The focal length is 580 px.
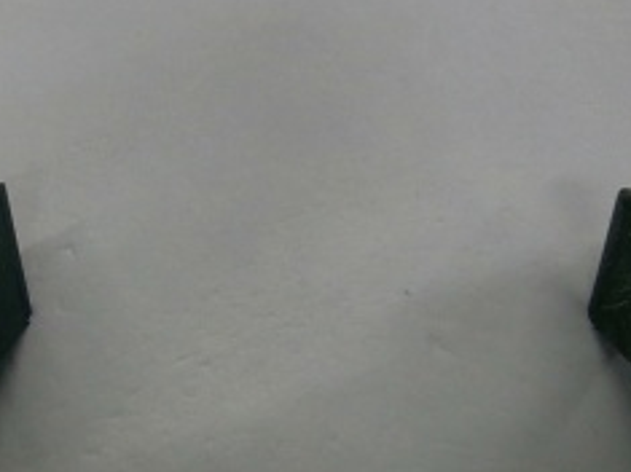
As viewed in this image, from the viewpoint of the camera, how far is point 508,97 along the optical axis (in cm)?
15.0

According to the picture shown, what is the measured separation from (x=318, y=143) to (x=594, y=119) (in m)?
0.07

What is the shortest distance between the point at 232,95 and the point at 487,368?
0.286 feet

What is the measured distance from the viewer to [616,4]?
0.16 m

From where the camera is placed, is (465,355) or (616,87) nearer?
(465,355)

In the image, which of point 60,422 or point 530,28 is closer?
point 60,422

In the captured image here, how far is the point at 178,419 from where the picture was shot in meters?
0.12

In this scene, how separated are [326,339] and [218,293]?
0.086ft

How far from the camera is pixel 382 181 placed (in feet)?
0.46

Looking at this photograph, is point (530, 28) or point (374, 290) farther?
point (530, 28)

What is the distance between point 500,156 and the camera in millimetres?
146

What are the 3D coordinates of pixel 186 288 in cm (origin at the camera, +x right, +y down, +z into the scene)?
(-2.9, 1.2, 13.0)

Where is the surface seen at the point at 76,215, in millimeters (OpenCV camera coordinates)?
(-55, -5, 131)

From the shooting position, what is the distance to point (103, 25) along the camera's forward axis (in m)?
0.14

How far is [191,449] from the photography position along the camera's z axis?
12.3 centimetres

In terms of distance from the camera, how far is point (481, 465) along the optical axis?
129mm

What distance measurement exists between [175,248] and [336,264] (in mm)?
37

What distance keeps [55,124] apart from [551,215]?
121mm

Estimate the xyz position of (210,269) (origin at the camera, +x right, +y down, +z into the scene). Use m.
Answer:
(-0.024, 0.008, 0.132)

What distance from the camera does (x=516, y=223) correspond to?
0.14 metres

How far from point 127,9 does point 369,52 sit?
63mm
